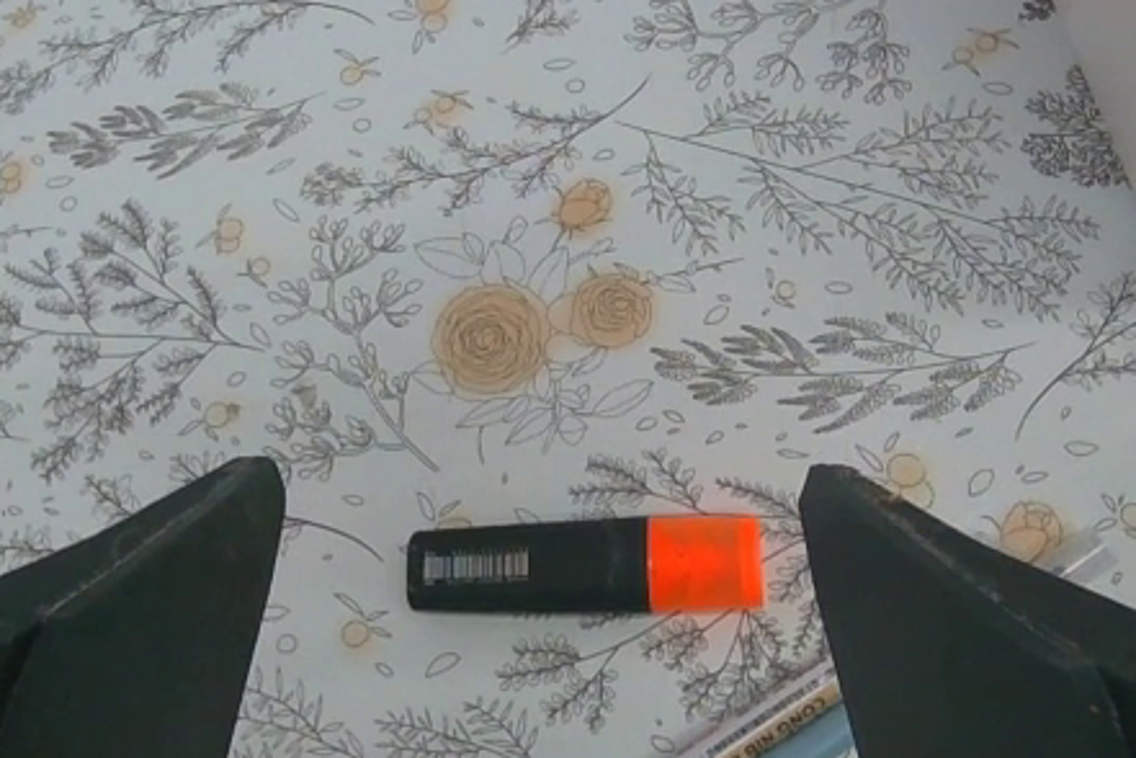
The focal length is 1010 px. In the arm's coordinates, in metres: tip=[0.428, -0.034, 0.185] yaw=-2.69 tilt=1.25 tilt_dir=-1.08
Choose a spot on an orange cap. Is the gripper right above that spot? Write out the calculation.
Orange cap: at (704, 558)
Where the gripper would land: (618, 613)
Gap right in the picture ≈ 0.026 m
Gap up in the picture ≈ 0.014 m
Picture right, in the arm's axes = (cos(yaw), sin(yaw)) = (cos(-2.69), sin(-2.69)) = (-0.900, -0.436)
Picture up, in the arm's axes = (-sin(yaw), cos(yaw)) = (0.436, -0.900)
Move = gap right × picture right + gap up × picture up = 0.026 × (-0.900, -0.436) + 0.014 × (0.436, -0.900) = (-0.017, -0.024) m
Goal = tip + move = (0.428, -0.034) + (-0.017, -0.024) = (0.411, -0.058) m
Distance to move = √((-0.017)² + (-0.024)²) = 0.029 m
Lined up (within 0.02 m)? 0.029 ≥ 0.02, so no
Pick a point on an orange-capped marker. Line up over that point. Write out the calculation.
Orange-capped marker: at (629, 560)
Where the gripper would land: (618, 613)
Gap right in the picture ≈ 0.005 m
Gap up in the picture ≈ 0.014 m
Picture right, in the arm's axes = (cos(yaw), sin(yaw)) = (cos(-2.69), sin(-2.69)) = (-0.900, -0.436)
Picture up, in the arm's axes = (-sin(yaw), cos(yaw)) = (0.436, -0.900)
Move = gap right × picture right + gap up × picture up = 0.005 × (-0.900, -0.436) + 0.014 × (0.436, -0.900) = (0.002, -0.015) m
Goal = tip + move = (0.428, -0.034) + (0.002, -0.015) = (0.430, -0.049) m
Distance to move = √(0.002² + (-0.015)²) = 0.015 m
Lined up before the move (within 0.02 m)? 0.015 < 0.02, so yes
